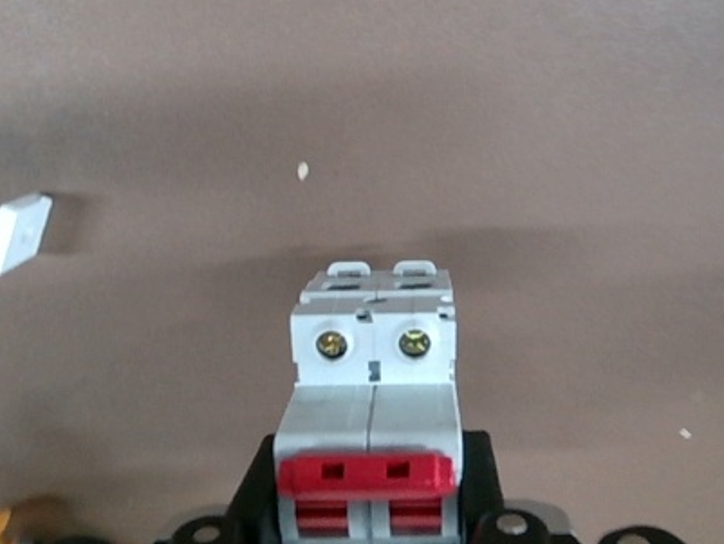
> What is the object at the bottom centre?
It is a white two-pole circuit breaker with a red switch handle.
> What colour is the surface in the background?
The surface is greyish brown.
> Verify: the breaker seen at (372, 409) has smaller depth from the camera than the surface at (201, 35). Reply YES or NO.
YES
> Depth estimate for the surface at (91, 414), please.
25.5 centimetres
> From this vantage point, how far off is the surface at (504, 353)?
23.5 centimetres
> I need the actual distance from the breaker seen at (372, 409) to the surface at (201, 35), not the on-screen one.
12.8 centimetres
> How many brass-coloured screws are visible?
There are two brass-coloured screws.
